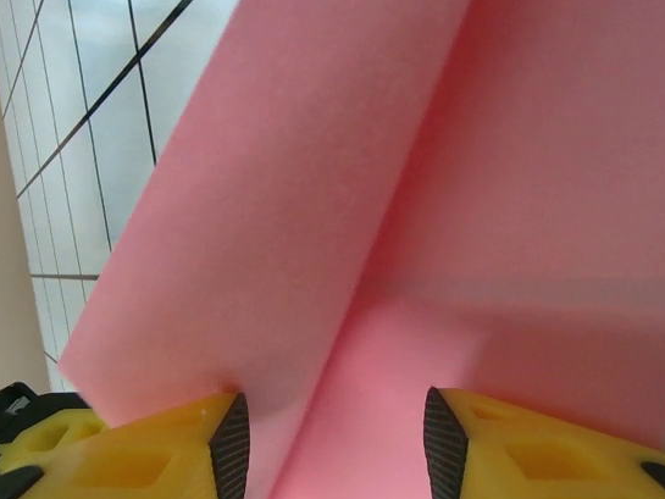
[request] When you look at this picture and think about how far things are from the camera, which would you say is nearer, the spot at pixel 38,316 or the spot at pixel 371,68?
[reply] The spot at pixel 371,68 is closest.
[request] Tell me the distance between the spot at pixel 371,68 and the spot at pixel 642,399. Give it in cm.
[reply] It comes to 7.0 cm.
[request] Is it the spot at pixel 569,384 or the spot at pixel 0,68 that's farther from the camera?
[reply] the spot at pixel 0,68
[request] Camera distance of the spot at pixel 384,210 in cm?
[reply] It's about 10.3 cm away.
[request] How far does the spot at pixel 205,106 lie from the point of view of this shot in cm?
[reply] Around 8.5 cm.
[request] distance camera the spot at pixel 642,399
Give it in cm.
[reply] It's about 7.3 cm away.
